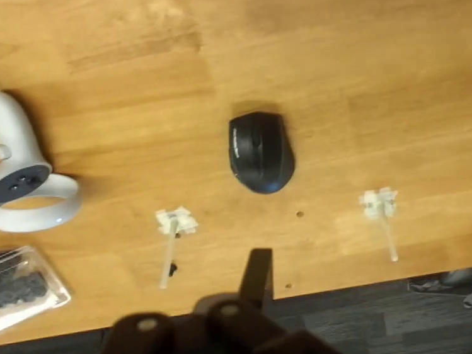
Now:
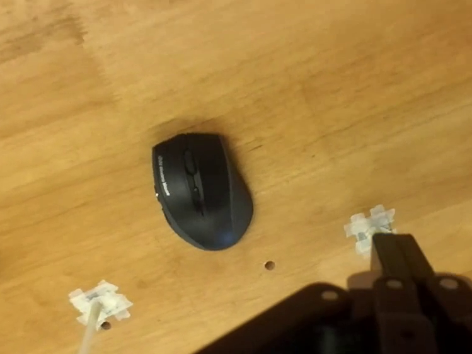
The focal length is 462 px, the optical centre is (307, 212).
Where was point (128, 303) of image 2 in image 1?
[196, 224]
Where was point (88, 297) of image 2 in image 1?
[169, 215]
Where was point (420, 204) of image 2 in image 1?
[416, 191]
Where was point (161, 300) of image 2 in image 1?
[218, 225]
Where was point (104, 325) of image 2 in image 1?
[176, 235]
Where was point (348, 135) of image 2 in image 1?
[375, 138]
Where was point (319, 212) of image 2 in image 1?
[343, 185]
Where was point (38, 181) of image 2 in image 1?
[149, 136]
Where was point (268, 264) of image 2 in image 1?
[299, 213]
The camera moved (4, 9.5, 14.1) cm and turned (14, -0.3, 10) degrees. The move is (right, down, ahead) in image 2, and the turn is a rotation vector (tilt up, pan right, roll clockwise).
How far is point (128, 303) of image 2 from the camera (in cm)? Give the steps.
In image 1: (196, 224)
Lens distortion: small
Without the rotation = (196, 224) rotated by (-14, 0.3, -10) degrees = (208, 359)
Disparity in x = 208 − 128 = 80 px
Pixels from centre = 208 − 307 = -99 px
Depth = (focal length × move right − pixels from centre × move ahead) / disparity = (462 × 4 − (-99) × 14.1) / 80 = (1848 − (-1395.9)) / 80 = 3243.9 / 80 = 40.5 cm
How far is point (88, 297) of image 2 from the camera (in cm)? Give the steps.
In image 1: (169, 215)
Lens distortion: small
Without the rotation = (169, 215) rotated by (-14, 0.3, -10) degrees = (179, 355)
Disparity in x = 179 − 88 = 91 px
Pixels from centre = 179 − 307 = -128 px
Depth = (focal length × move right − pixels from centre × move ahead) / disparity = (462 × 4 − (-128) × 14.1) / 91 = (1848 − (-1804.8)) / 91 = 3652.8 / 91 = 40.1 cm
